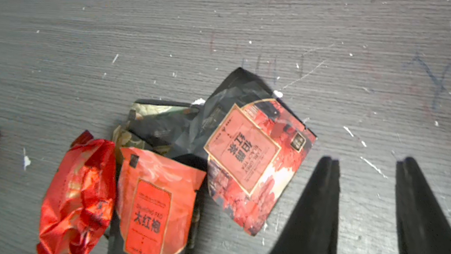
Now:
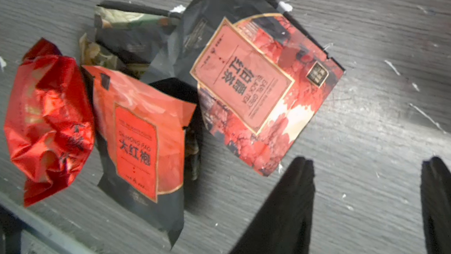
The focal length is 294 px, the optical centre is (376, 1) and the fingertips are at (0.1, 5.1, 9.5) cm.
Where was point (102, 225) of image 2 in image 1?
out of view
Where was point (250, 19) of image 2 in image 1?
[253, 103]
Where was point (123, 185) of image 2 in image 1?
out of view
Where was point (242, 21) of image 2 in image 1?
[247, 105]
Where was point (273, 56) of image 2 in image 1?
[267, 130]
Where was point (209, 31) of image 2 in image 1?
[222, 114]
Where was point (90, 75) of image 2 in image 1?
[121, 158]
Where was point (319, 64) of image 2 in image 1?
[299, 133]
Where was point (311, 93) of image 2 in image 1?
[293, 157]
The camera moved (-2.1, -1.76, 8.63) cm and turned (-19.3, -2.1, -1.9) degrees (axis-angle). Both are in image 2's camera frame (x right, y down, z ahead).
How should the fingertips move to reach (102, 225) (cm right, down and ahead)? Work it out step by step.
Same point in image 1: out of view, so can't triangulate
Depth by eye ≈ 22.3 cm
Right of the camera ≈ -20.8 cm
Down from the camera ≈ 15.9 cm
From the fingertips = (right, down, depth) - fingertips = (-20.8, 15.9, 22.3) - (0.1, 5.1, 9.5) = (-20.9, 10.8, 12.8) cm
Between the fingers? no
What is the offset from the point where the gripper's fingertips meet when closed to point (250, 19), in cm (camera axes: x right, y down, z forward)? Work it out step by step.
Same point in image 1: (253, 103)
Lens distortion: small, but non-square pixels can throw off triangulation
Depth by eye ≈ 15.4 cm
Right of the camera = (x - centre x) · depth / focal length = (250 - 376) · 15.4 / 294 = -6.6 cm
Down from the camera = (y - centre y) · depth / focal length = (19 - 1) · 15.4 / 294 = 0.9 cm
From the fingertips = (right, down, depth) - fingertips = (-6.6, 0.9, 15.4) - (0.1, 5.1, 9.5) = (-6.7, -4.2, 5.9) cm
Between the fingers? no
